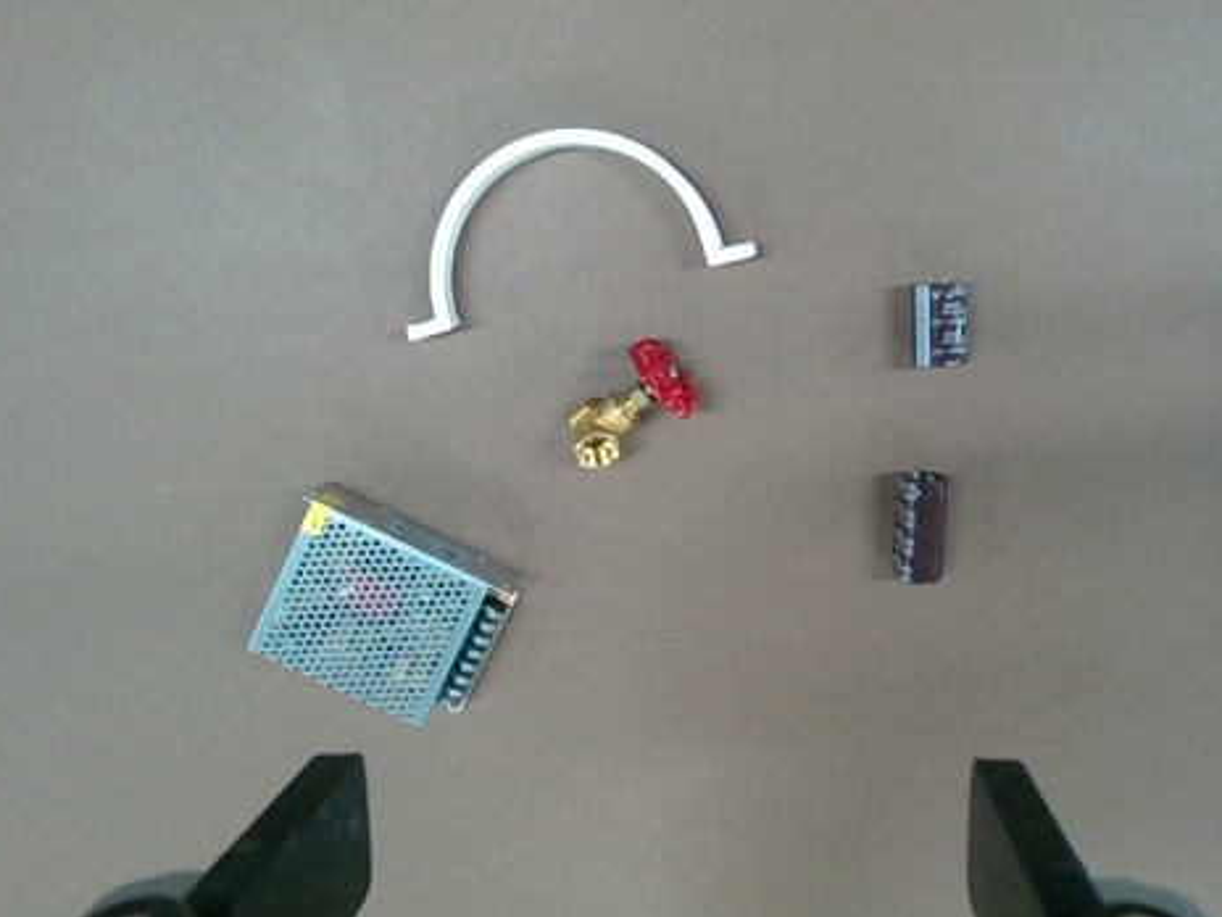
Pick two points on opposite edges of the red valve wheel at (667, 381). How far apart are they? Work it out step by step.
Physical span ~ 4.9 cm
Edges: (638, 343), (692, 415)
Apparent span = sqrt((692 - 638)**2 + (415 - 343)**2) = 90 px
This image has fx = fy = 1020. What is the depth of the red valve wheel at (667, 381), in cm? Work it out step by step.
Depth = focal length * physical span / apparent span = 1020 * 4.9 / 90 = 55.5 cm
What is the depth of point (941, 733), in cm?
64.1
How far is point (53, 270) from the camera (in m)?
0.580
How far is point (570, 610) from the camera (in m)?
0.622
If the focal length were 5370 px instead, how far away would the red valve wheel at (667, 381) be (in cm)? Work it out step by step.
Depth = focal length * physical span / apparent span = 5370 * 4.9 / 90 = 292.4 cm
